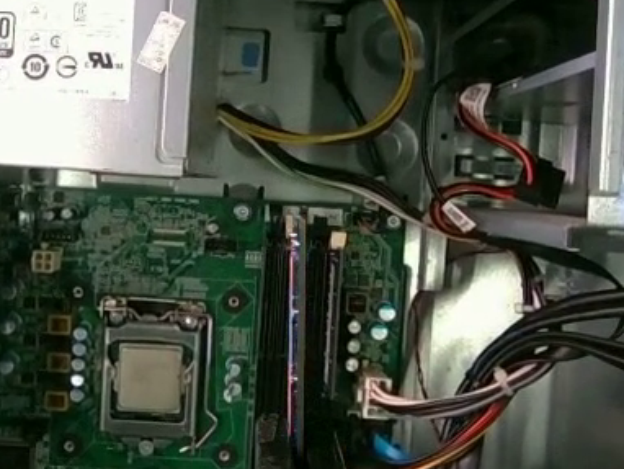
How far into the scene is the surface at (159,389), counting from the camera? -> It's 307 mm away.
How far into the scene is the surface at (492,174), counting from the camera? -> It's 324 mm away.
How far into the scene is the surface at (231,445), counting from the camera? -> It's 316 mm away.
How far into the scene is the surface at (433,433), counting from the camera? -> It's 333 mm away.
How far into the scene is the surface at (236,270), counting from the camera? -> It's 312 mm away.
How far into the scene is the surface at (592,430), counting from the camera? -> It's 355 mm away.
